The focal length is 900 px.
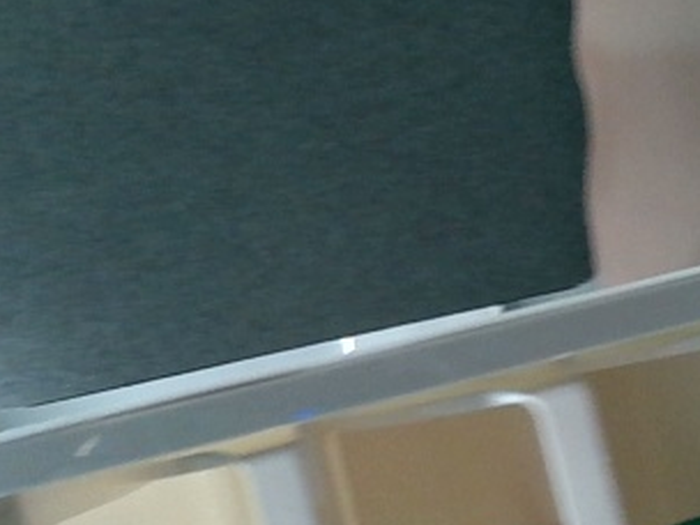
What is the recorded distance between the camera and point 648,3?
1.590 ft

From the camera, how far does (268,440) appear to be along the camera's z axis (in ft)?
0.66

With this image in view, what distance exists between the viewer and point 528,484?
0.26 meters

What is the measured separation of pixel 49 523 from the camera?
215mm

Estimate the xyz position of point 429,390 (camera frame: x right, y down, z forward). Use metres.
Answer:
(0.018, 0.028, 0.197)

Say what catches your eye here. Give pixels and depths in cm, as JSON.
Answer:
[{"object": "drawer", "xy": [505, 335], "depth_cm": 19.7}]

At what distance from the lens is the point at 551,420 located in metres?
0.20

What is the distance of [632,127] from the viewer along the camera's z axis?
0.54m

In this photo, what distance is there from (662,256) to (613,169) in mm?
86

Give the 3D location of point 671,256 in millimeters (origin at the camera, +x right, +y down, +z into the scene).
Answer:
(190, -4, 514)

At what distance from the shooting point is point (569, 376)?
208 millimetres

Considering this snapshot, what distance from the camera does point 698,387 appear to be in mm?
277
